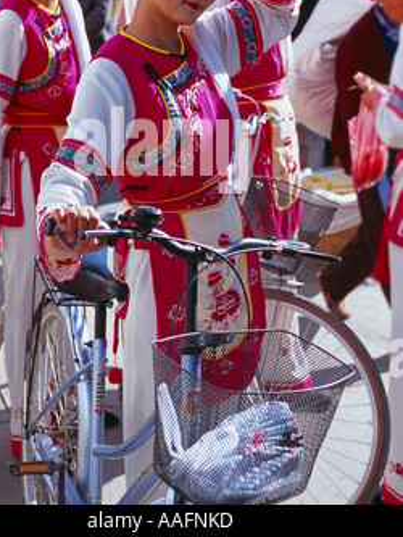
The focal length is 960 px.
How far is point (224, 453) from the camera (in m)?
1.668
